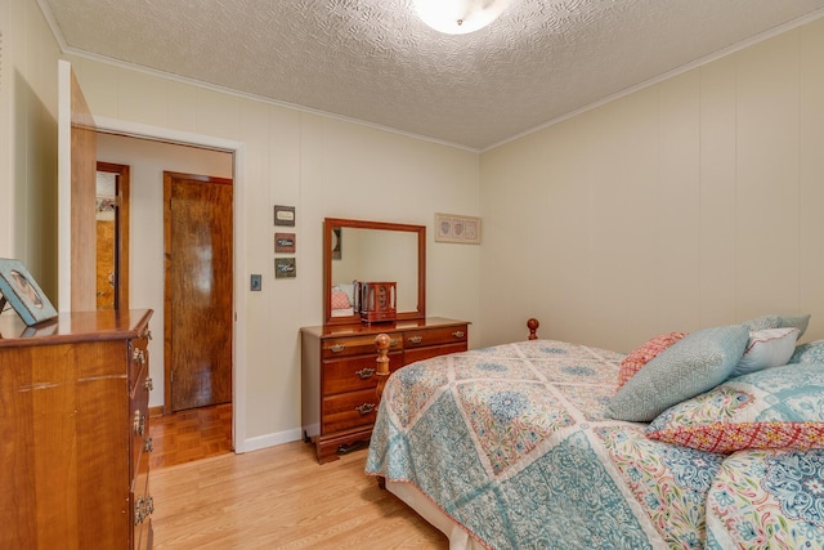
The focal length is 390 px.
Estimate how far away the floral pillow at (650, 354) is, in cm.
162.1
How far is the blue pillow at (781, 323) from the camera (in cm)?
169.6
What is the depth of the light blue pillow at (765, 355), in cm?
130.6
